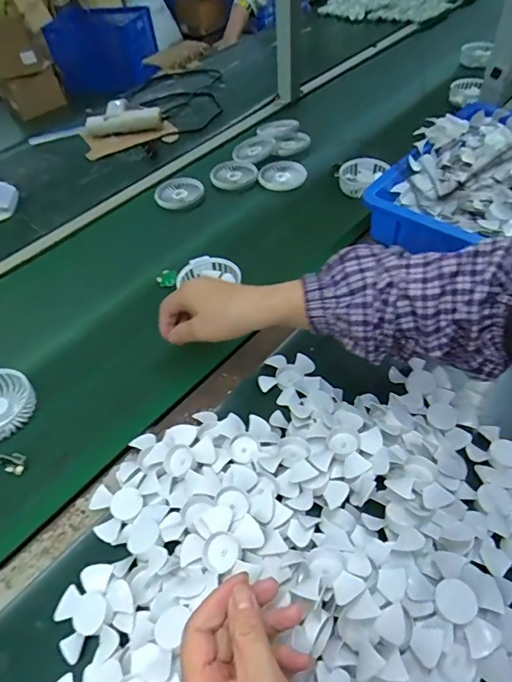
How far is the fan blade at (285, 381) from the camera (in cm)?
52.2
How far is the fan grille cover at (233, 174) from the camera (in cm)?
84.4
